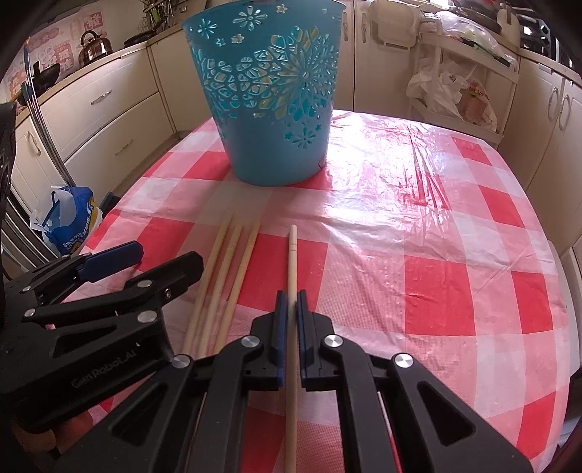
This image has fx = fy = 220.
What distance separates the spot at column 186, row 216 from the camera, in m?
0.180 m
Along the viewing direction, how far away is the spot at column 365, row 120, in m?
0.276 m
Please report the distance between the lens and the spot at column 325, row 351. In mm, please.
73 mm
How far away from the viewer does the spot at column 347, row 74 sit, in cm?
73.0 cm
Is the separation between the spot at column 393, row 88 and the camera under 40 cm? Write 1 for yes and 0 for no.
0
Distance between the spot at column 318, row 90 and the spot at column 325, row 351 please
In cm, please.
15.9 cm
